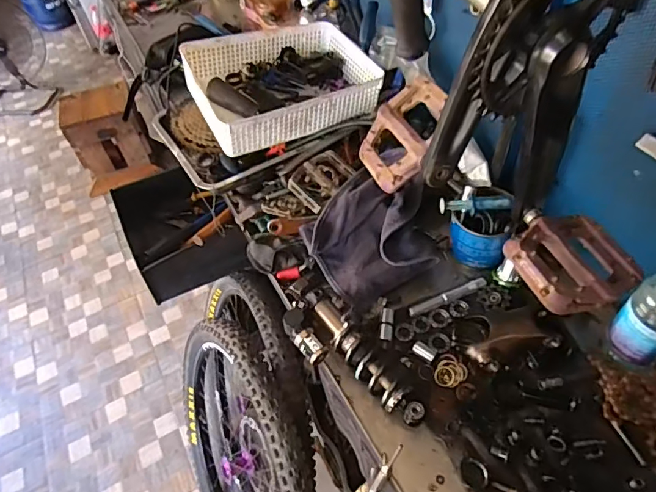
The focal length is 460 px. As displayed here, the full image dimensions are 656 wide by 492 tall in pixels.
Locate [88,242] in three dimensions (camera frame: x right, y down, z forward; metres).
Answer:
(-1.032, -0.015, 1.991)

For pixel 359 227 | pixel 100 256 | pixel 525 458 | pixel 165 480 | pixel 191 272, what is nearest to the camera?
pixel 525 458

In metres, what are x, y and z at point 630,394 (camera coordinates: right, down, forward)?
(0.385, 0.189, 0.591)

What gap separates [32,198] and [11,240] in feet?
0.948

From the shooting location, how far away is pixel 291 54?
966mm

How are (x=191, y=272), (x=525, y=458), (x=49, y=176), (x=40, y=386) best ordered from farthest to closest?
(x=49, y=176) → (x=40, y=386) → (x=191, y=272) → (x=525, y=458)

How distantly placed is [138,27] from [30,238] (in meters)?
1.142

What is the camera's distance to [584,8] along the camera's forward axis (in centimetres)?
32.3

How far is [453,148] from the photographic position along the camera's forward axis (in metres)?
0.413

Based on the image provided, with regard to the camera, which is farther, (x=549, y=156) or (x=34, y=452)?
(x=34, y=452)

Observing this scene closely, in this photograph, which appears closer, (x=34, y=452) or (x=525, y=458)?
(x=525, y=458)

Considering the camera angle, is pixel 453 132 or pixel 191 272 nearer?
pixel 453 132

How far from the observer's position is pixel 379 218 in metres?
0.752

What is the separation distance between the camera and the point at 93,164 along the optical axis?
2065 millimetres

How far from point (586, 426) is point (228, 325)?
2.270 feet

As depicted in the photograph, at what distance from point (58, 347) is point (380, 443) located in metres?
1.502

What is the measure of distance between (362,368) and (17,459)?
54.87 inches

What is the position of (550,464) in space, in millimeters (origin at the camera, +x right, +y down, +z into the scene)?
(266, 261, 554)

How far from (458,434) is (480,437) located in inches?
1.04

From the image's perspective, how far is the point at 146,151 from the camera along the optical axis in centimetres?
211.4

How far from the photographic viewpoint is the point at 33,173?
7.539 ft

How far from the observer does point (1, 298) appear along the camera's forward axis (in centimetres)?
180.8

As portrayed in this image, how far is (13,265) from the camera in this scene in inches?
75.30
